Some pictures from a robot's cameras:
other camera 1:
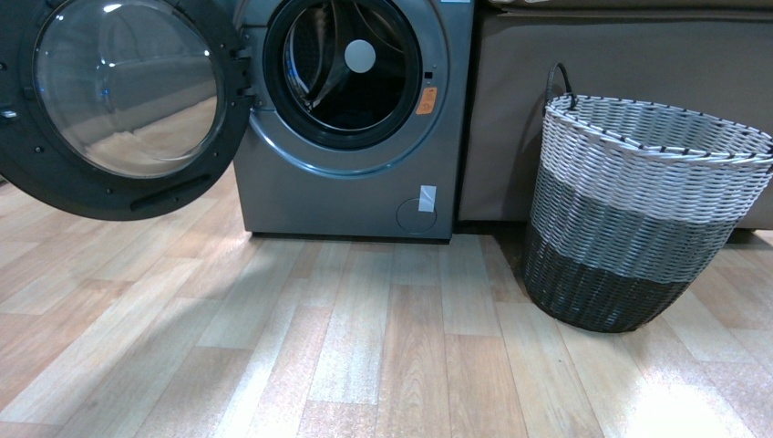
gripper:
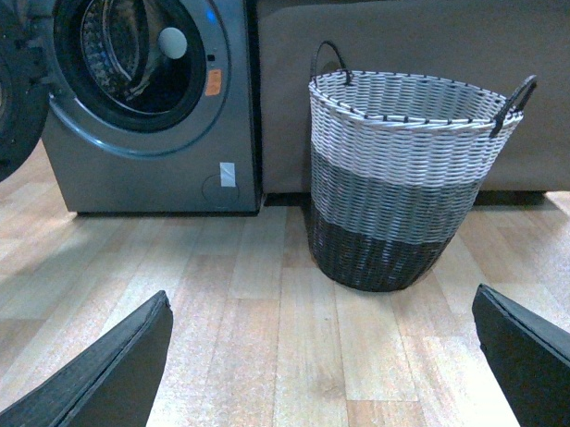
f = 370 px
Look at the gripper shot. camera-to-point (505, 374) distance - 88 mm.
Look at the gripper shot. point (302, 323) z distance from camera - 797 mm.
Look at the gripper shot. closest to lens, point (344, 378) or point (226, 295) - Point (344, 378).
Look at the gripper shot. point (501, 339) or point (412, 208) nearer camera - Point (501, 339).
